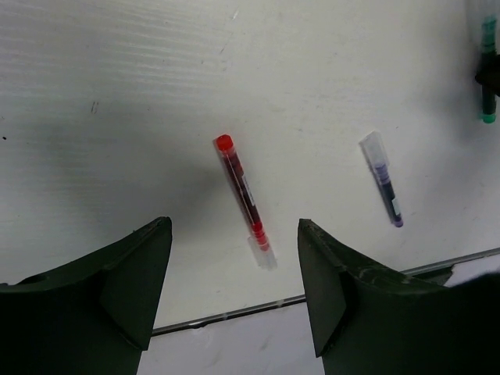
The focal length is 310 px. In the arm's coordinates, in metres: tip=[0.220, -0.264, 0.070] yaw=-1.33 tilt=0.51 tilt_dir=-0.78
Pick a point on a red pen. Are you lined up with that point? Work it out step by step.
Red pen: at (224, 144)
Spot straight below the gripper: (196, 168)
Gap right in the picture ≈ 0.016 m
Gap up in the picture ≈ 0.017 m
Picture right, in the arm's axes = (cos(yaw), sin(yaw)) = (cos(-1.33), sin(-1.33)) = (0.238, -0.971)
Picture up, in the arm's axes = (-sin(yaw), cos(yaw)) = (0.971, 0.238)
Move = gap right × picture right + gap up × picture up = 0.016 × (0.238, -0.971) + 0.017 × (0.971, 0.238) = (0.020, -0.011) m
Goal = tip + move = (0.220, -0.264) + (0.020, -0.011) = (0.240, -0.275) m
Distance to move = √(0.020² + (-0.011)²) = 0.023 m
Lined up (within 0.02 m)? 0.023 ≥ 0.02, so no
